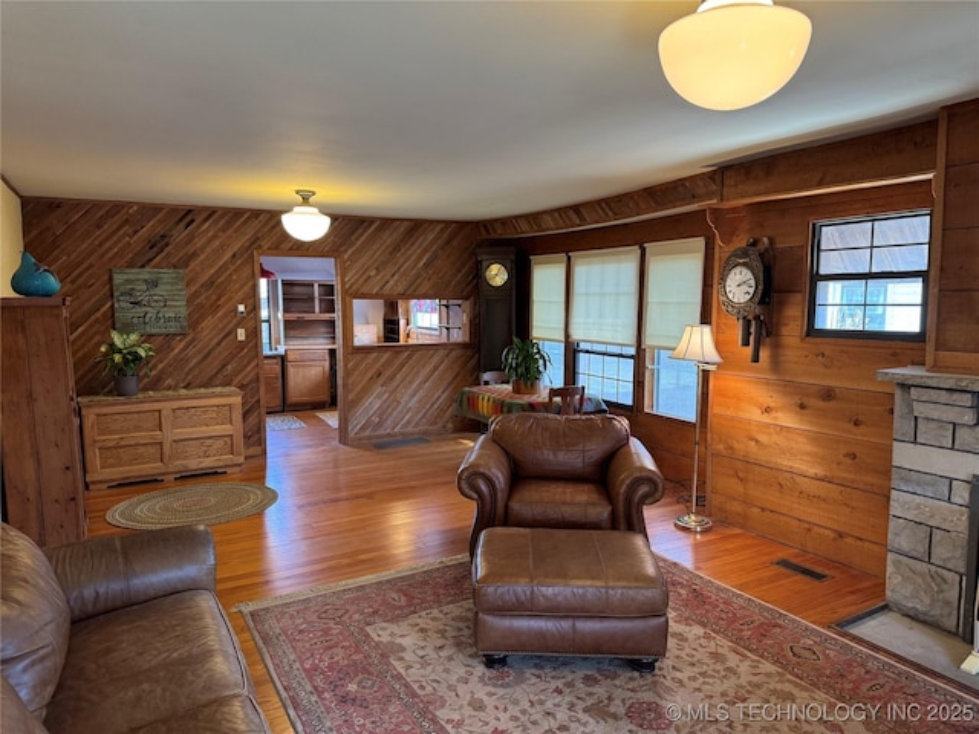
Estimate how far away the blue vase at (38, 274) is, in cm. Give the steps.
Edges: (10, 283), (61, 284)
True size: about 29.0 cm
Size in the image = sqrt((61 - 10)^2 + (284 - 283)^2) = 51 px
Focal length: about 630 px
Distance from the camera = focal length * true size / size in the image = 630 * 29.0 / 51 = 358.2 cm
